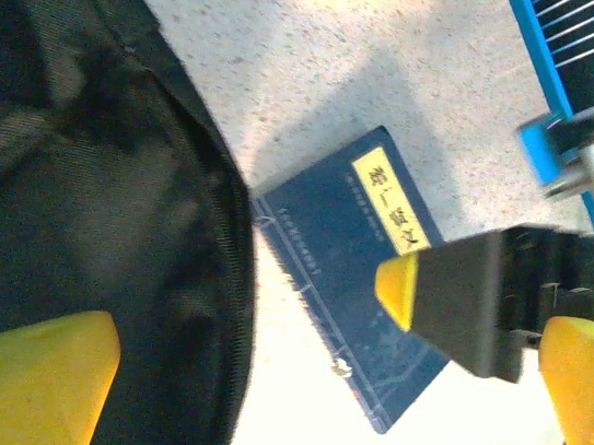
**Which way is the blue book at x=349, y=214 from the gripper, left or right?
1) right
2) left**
1

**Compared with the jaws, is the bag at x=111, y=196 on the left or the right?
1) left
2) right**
1

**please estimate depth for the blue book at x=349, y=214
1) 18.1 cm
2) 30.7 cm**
2

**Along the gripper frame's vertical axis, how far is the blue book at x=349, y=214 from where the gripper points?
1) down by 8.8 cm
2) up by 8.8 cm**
1

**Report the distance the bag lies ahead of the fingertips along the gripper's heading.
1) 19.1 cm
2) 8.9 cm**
2

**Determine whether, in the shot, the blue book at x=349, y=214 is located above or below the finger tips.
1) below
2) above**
2

